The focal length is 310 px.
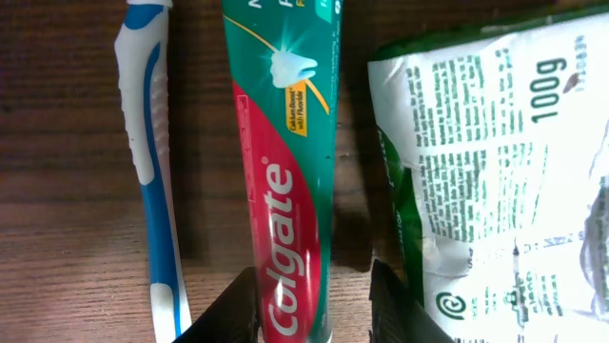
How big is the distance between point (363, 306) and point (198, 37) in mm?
99

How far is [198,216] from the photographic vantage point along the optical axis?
0.095 meters

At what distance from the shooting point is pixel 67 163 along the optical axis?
3.53 inches

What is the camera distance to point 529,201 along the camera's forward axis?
61 mm

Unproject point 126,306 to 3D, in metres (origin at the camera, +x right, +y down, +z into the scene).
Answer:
(-0.060, 0.047, 0.105)

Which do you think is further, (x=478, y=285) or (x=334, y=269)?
(x=334, y=269)

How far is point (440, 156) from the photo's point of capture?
6.2 cm

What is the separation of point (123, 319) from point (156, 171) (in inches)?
2.49

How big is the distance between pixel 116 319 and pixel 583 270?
0.446 feet

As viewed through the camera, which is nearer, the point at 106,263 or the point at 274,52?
the point at 274,52

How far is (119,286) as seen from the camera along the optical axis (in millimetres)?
102

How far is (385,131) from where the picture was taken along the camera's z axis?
2.75 inches

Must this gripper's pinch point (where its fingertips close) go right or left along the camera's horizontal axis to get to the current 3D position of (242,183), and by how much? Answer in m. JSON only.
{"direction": "left", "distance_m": 0.018}

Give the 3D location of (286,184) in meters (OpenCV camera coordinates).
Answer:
(-0.003, 0.003, 0.072)

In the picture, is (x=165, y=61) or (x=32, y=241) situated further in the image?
(x=32, y=241)

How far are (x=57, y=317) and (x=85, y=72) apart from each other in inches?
3.34

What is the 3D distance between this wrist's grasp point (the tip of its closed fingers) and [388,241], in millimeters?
31

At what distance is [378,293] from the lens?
0.080 meters

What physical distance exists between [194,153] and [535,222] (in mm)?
85

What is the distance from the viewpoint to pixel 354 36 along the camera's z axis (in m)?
0.081

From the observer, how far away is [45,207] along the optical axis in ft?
0.308

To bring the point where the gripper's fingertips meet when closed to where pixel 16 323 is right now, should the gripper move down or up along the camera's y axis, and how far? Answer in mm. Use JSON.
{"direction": "down", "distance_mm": 18}

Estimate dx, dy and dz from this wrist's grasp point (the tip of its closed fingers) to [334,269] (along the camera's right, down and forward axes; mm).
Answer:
(11, -2, 7)

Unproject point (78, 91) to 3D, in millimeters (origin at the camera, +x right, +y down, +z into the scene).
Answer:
(-61, -21, 84)

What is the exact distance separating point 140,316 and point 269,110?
0.089 m
